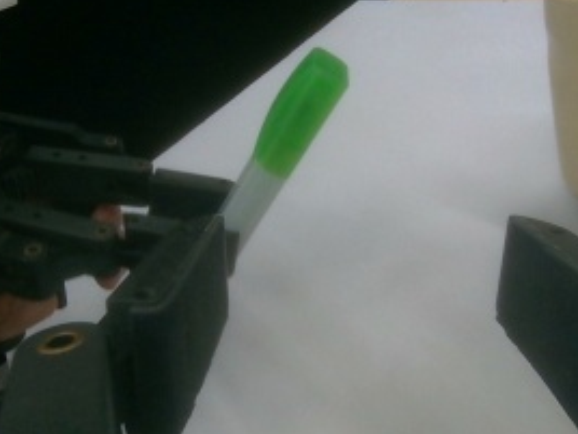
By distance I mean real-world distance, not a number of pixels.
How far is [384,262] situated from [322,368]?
0.224ft

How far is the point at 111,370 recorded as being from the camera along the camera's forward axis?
6.7 centimetres

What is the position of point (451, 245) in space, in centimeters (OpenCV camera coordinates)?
(8.8, 1.5, 24.8)

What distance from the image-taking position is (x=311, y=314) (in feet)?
0.842

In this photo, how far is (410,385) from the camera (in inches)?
8.06

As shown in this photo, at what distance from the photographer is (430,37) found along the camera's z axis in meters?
0.421

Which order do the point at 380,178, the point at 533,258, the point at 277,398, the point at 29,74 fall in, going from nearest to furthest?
the point at 533,258
the point at 277,398
the point at 380,178
the point at 29,74

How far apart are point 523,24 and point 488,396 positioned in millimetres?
315

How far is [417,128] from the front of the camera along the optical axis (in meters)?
0.333

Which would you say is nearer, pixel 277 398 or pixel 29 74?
pixel 277 398

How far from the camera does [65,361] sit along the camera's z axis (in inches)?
2.51

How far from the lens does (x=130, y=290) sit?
0.073 meters

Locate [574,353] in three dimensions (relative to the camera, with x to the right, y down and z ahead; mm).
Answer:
(47, 22, 74)

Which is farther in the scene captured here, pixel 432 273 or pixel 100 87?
pixel 100 87

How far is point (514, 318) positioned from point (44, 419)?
0.268 feet

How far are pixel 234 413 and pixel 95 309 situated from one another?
158 mm

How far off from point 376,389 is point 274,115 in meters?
0.133

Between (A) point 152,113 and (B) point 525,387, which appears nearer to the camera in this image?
(B) point 525,387

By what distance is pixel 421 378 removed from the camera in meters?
0.205

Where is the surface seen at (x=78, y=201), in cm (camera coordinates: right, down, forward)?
(-8.9, -0.6, 20.5)

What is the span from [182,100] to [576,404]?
100.5cm

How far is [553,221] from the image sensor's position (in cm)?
23.0

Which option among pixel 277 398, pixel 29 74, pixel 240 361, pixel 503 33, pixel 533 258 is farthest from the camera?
pixel 29 74
